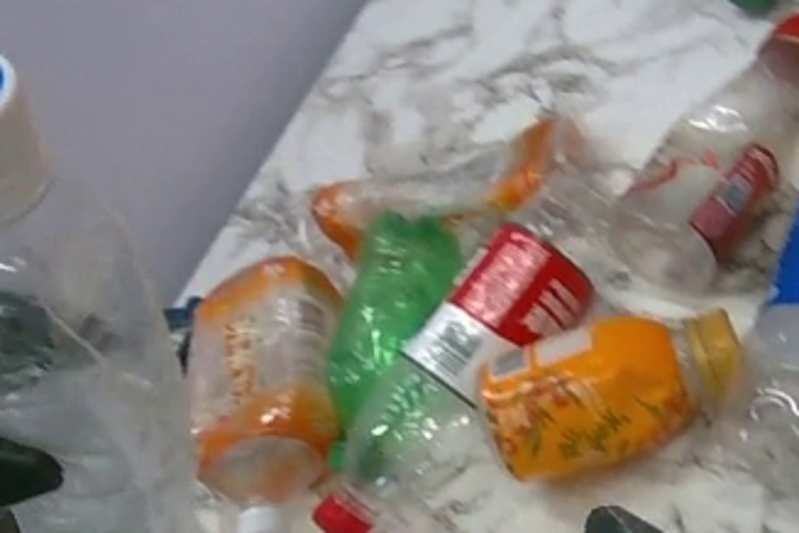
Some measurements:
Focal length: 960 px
Prompt: Which sideways direction, left or right, would not bring the gripper nearer to the green bottle at pixel (x=411, y=255) as the camera sees it?
Response: left

Prompt: Turned a quarter turn clockwise, would the orange bottle at pixel (x=265, y=421) sit above the green bottle at pixel (x=411, y=255) in the picture?
Response: yes

